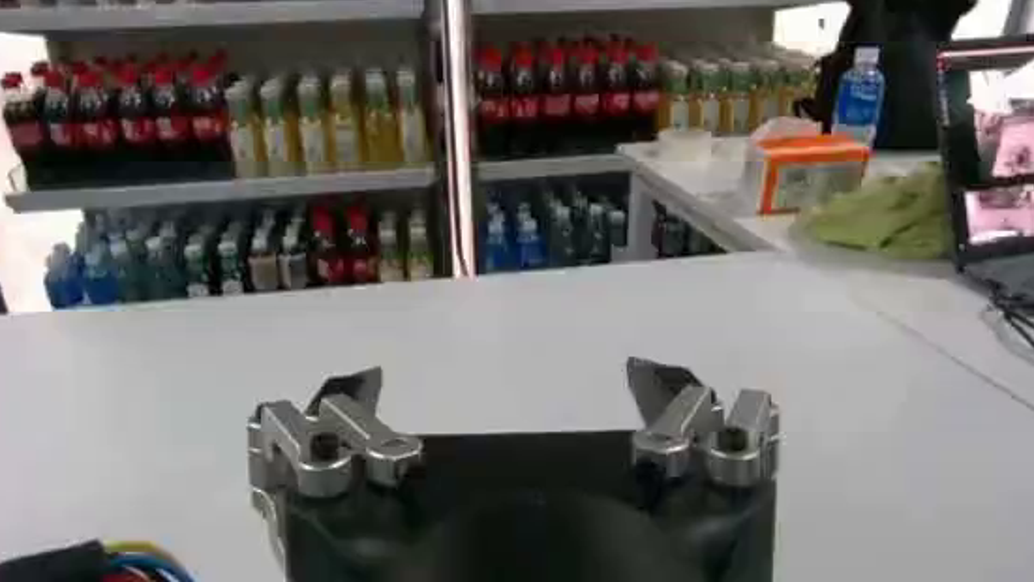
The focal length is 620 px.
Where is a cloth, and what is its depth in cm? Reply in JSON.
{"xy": [888, 218], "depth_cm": 72.4}
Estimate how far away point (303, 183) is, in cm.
134.2
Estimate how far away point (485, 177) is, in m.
1.398
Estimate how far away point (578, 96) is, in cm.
140.9
